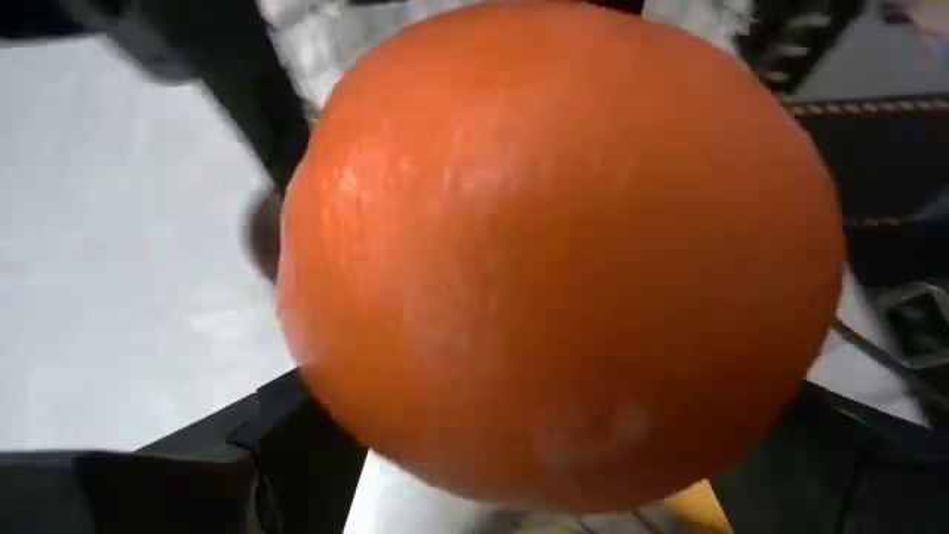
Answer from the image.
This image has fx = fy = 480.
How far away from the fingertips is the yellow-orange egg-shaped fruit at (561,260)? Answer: The separation between the fingertips and the yellow-orange egg-shaped fruit at (561,260) measures 52 millimeters.
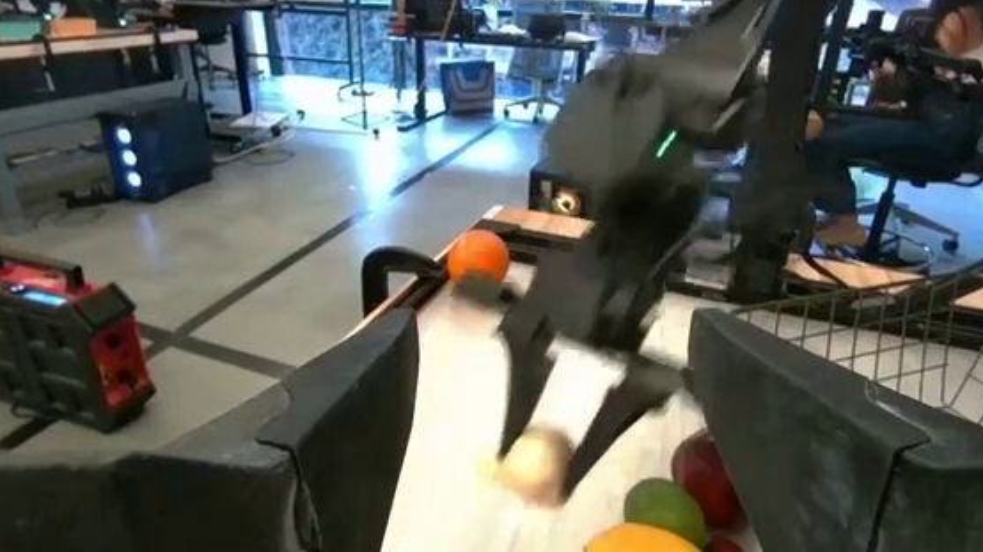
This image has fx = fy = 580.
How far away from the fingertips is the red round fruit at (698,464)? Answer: The separation between the fingertips and the red round fruit at (698,464) measures 330 millimeters.
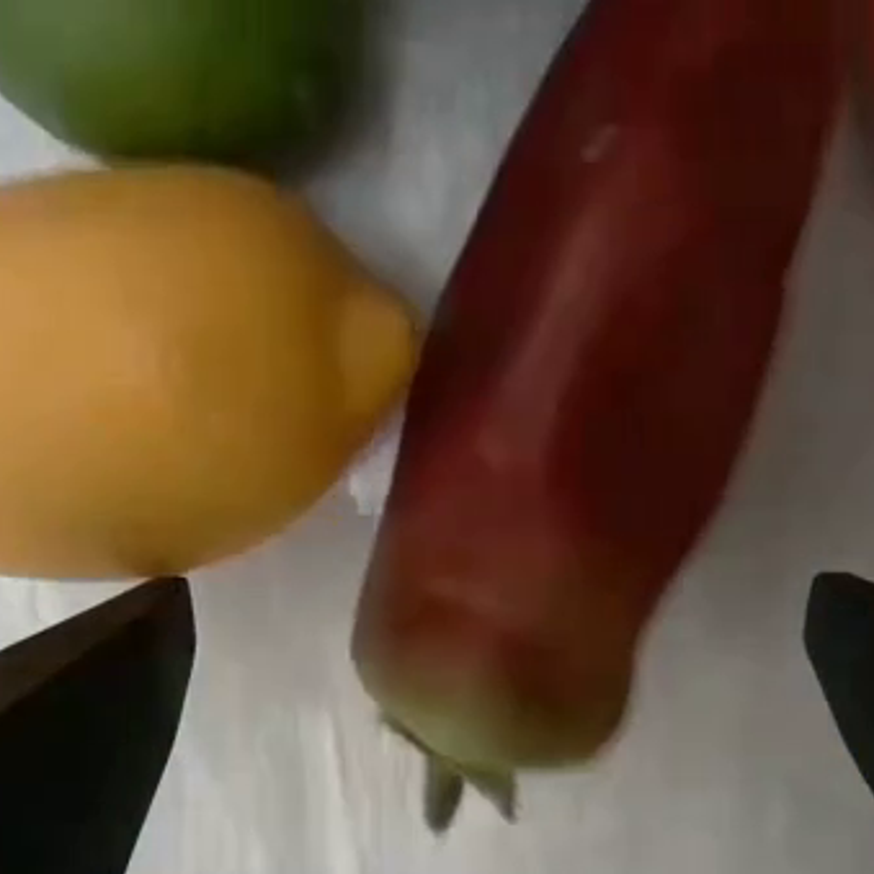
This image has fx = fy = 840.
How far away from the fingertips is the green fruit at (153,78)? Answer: The separation between the fingertips and the green fruit at (153,78) measures 78 millimeters.
